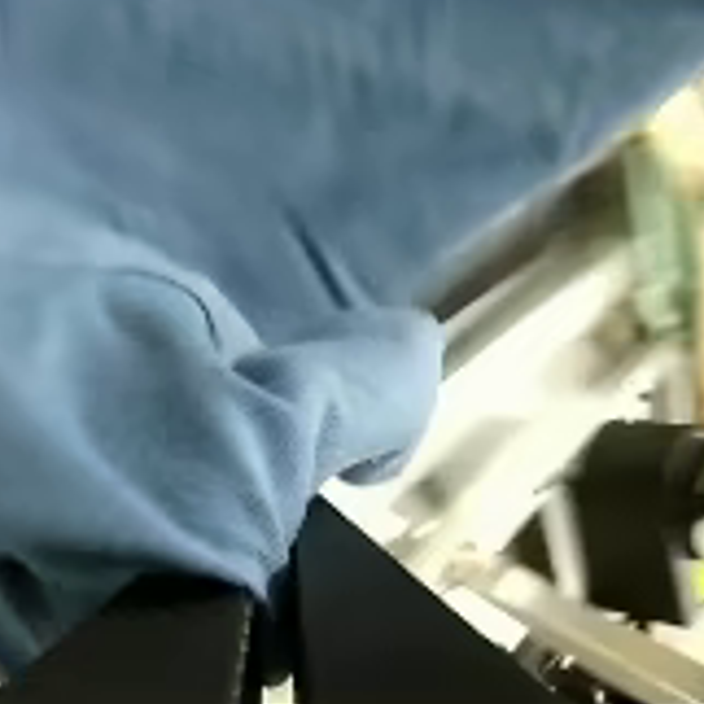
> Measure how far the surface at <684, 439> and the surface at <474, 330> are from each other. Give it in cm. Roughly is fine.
17 centimeters
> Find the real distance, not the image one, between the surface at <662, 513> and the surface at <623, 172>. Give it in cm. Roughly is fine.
28 centimeters
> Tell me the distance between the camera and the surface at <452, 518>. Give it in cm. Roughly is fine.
67 centimeters
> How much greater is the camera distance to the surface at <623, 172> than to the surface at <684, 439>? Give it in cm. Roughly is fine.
11 centimeters
